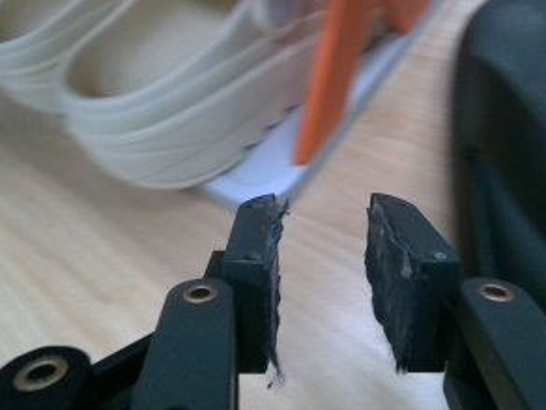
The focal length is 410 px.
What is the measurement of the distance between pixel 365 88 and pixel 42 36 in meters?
0.17

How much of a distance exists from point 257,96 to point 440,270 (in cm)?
13.6

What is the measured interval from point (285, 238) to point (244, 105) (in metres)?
0.06

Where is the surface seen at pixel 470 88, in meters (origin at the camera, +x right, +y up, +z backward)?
(0.085, 0.050, -0.171)

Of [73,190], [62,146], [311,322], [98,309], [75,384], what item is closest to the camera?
[75,384]

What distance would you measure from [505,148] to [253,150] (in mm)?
113

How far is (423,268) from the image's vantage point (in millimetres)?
71

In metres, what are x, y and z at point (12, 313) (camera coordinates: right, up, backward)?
(-0.123, -0.051, -0.196)

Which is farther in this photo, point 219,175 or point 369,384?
point 219,175

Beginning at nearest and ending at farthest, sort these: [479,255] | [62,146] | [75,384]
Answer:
[75,384], [479,255], [62,146]

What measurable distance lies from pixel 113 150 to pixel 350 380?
0.13 metres

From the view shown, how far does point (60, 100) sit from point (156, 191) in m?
0.06

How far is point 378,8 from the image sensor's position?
211mm

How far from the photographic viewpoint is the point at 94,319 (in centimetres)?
18.4

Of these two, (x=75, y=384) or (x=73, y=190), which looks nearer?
(x=75, y=384)

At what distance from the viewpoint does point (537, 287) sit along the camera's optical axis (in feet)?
0.38

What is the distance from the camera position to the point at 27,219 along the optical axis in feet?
0.75

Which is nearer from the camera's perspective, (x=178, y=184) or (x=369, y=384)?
(x=369, y=384)

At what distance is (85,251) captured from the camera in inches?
8.16

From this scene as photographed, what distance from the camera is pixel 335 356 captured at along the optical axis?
0.496 ft

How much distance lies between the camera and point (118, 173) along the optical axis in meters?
0.19

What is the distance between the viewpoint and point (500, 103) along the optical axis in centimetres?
14.7

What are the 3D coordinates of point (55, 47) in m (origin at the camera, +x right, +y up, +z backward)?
(-0.116, 0.084, -0.222)
